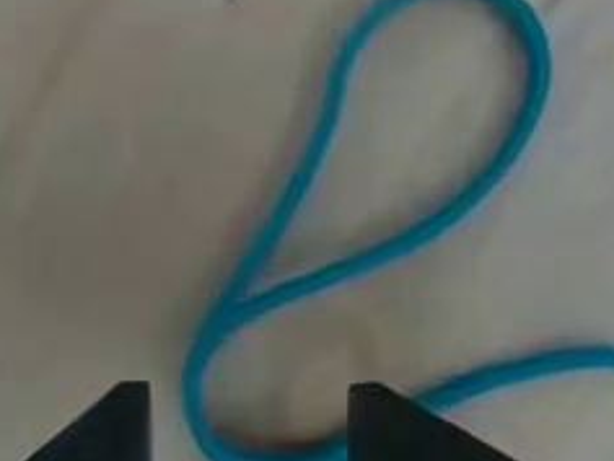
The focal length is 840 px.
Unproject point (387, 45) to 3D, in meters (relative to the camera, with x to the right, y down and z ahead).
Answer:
(0.010, -0.025, 0.118)

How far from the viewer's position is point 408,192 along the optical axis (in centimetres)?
12.4

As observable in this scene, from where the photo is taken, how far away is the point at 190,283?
0.12m

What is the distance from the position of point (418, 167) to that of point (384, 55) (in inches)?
0.64

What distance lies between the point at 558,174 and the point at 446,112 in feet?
0.06

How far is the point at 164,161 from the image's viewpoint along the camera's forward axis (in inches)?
4.50

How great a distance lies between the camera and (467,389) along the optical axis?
5.20 inches

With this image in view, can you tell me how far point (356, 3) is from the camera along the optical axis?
0.381 ft

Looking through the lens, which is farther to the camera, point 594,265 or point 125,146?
point 594,265

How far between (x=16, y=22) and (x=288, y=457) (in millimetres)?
75

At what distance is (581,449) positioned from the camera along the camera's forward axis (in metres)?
0.14

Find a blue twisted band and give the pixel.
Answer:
(400, 244)

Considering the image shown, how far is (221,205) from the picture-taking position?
0.386 feet

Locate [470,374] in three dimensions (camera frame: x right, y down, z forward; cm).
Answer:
(2.4, 2.2, 13.3)

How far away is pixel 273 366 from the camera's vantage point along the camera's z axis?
0.12 meters
